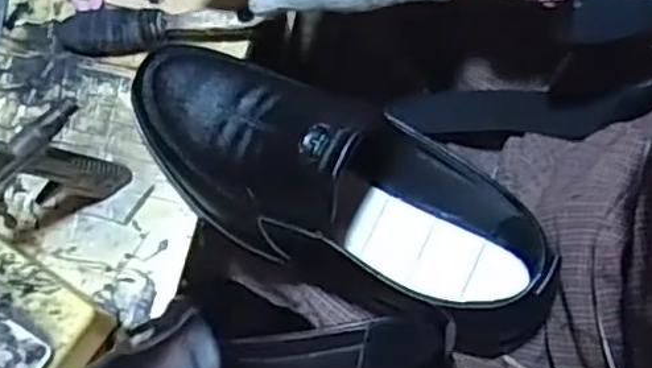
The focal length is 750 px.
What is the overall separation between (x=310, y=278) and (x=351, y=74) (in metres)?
0.157

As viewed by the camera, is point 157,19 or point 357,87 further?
point 357,87

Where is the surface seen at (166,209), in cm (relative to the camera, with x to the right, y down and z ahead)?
(-10.3, 1.6, 48.9)

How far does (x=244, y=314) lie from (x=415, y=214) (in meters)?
0.191

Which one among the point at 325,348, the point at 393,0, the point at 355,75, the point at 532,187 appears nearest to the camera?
the point at 325,348

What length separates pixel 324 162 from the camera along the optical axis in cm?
39.8

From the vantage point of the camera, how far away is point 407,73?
55.5 centimetres

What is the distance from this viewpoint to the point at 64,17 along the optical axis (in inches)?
20.69

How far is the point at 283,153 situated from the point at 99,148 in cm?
15.2

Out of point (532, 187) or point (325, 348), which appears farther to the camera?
point (532, 187)

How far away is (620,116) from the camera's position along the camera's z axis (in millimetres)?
483

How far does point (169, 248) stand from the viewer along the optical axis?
1.580 feet

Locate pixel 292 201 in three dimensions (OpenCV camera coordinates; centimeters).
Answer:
(-1.8, 0.9, 41.3)

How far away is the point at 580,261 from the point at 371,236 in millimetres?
126

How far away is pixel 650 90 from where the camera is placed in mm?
476

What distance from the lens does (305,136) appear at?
16.27 inches

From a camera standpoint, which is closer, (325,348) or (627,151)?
(325,348)

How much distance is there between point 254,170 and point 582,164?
0.203 m

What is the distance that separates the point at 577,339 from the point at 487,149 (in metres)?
0.179

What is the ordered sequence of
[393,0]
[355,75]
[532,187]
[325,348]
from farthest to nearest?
[355,75] → [532,187] → [393,0] → [325,348]

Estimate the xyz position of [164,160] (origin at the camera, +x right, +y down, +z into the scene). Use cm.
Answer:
(-10.2, -1.5, 47.3)

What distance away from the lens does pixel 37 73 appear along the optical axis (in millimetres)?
516

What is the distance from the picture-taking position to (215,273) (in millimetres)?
592
